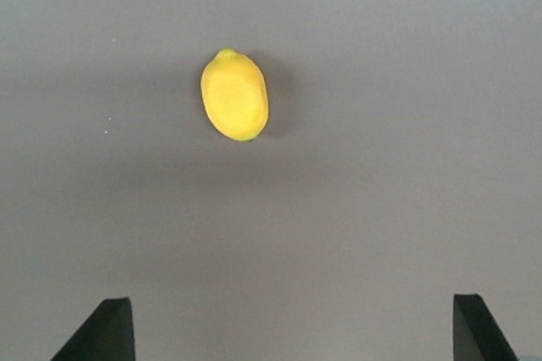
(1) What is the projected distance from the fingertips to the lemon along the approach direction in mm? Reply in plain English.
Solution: The fingertips would draw level with the lemon after a forward move of 349 millimeters.
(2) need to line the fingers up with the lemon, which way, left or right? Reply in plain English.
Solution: The lemon lies to the gripper's left.
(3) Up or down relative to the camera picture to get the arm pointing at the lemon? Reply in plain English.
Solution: To line up on the lemon, the camera view shows the gripper should go up.
